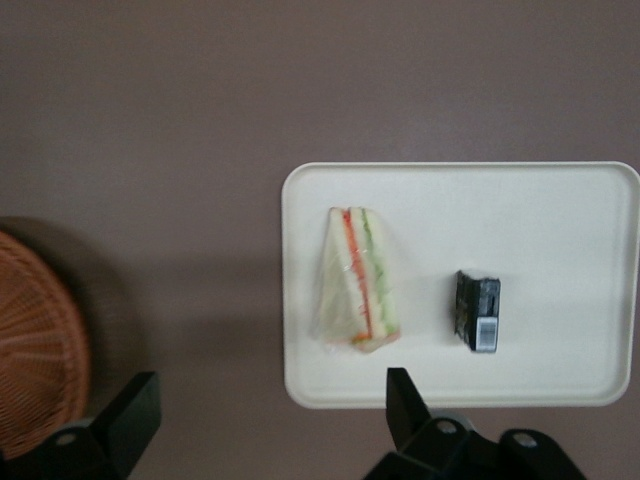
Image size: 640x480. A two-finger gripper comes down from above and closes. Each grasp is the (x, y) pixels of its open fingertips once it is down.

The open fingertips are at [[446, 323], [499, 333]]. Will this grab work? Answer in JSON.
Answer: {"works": true}

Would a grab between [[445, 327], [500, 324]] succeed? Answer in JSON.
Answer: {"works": true}

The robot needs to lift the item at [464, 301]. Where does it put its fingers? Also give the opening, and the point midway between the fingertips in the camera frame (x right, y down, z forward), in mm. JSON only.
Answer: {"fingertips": [[441, 311], [506, 310]], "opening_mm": 67, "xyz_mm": [155, 67, 396]}

